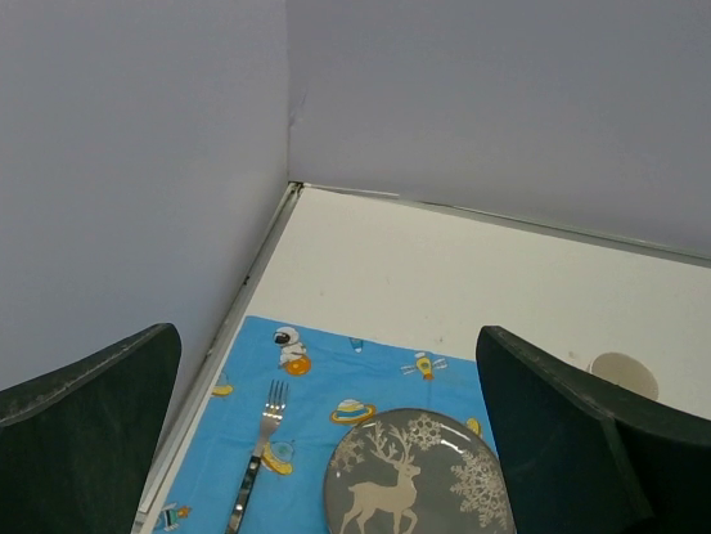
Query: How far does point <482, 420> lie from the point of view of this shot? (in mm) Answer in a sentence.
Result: The picture puts point <482, 420> at a depth of 639mm.
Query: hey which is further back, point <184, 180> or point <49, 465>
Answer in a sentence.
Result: Of point <184, 180> and point <49, 465>, the one with the larger depth is point <184, 180>.
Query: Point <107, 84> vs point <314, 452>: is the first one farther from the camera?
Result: No.
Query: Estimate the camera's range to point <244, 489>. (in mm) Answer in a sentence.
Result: Seen from the camera, point <244, 489> lies at a depth of 550mm.
